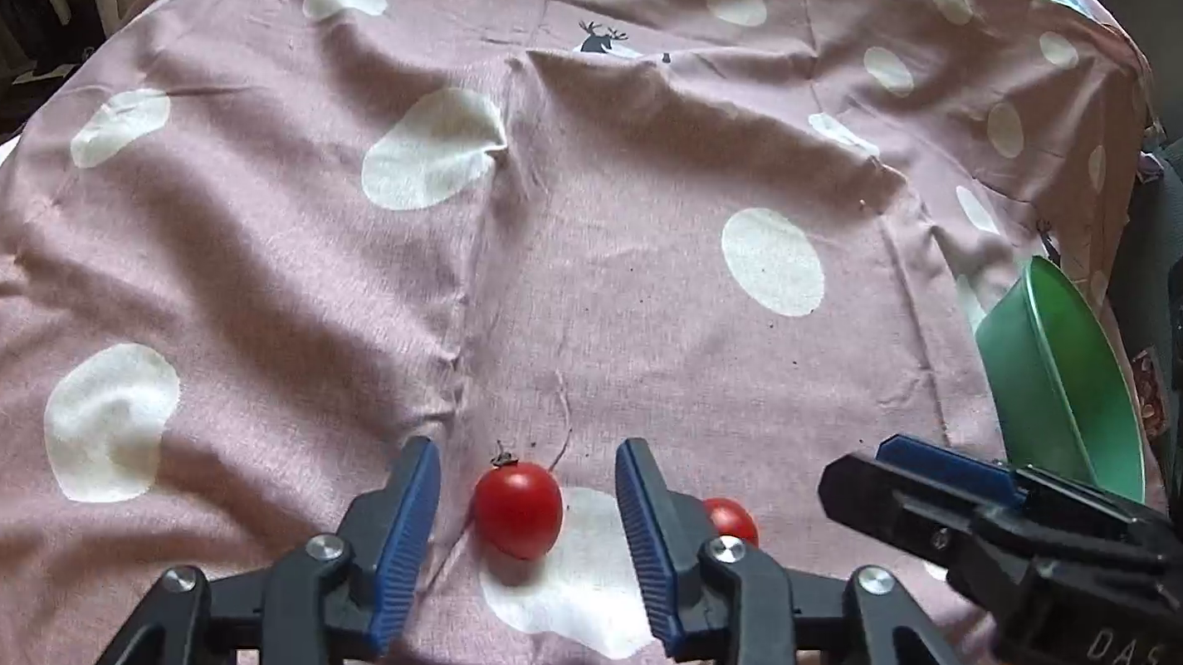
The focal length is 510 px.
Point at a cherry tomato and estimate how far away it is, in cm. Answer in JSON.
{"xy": [517, 498], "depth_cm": 14.1}
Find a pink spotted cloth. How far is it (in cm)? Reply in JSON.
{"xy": [545, 119], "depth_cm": 24.3}
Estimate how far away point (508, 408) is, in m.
0.180
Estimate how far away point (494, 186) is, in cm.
19.9
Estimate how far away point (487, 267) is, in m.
0.187
